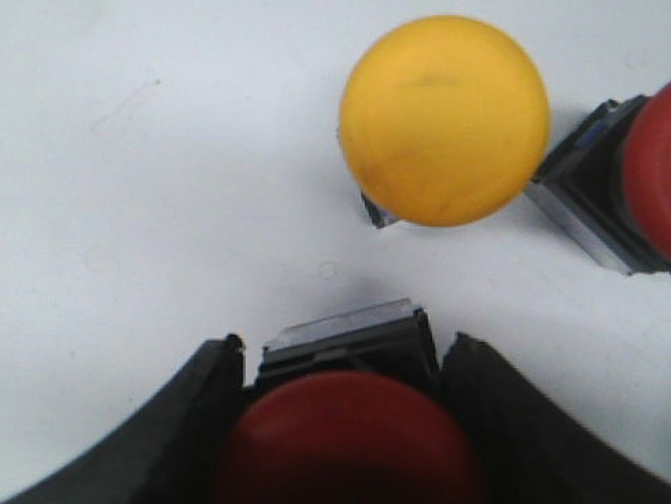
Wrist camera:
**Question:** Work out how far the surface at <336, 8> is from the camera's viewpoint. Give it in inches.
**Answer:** 7.6 inches

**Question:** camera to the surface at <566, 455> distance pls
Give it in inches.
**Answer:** 3.2 inches

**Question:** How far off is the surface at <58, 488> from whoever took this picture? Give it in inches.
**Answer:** 2.9 inches

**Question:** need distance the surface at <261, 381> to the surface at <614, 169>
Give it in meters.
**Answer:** 0.085 meters

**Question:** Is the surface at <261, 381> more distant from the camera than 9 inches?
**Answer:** no

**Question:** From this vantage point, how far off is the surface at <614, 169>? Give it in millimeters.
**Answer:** 142 millimeters

